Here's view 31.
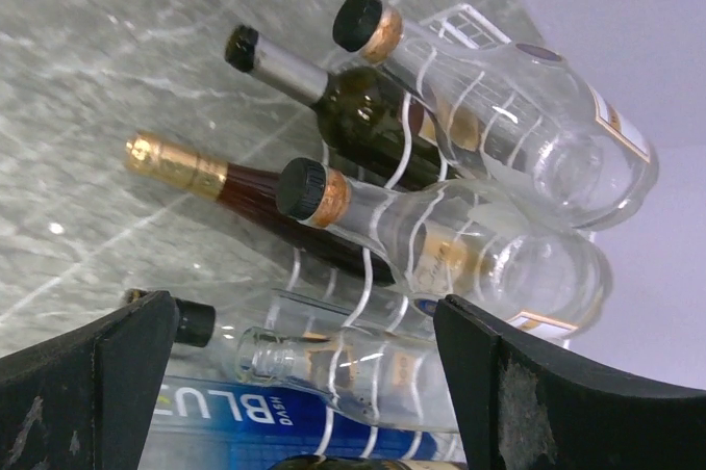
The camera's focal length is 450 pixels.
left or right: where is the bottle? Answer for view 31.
Left.
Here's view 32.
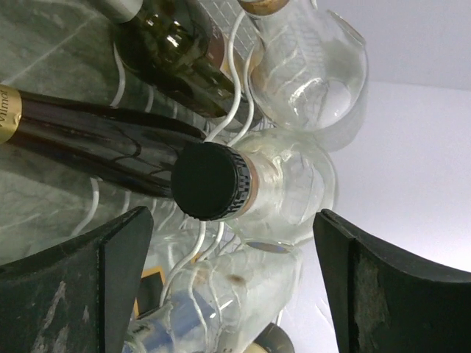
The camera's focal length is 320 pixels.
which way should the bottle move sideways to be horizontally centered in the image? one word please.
Right.
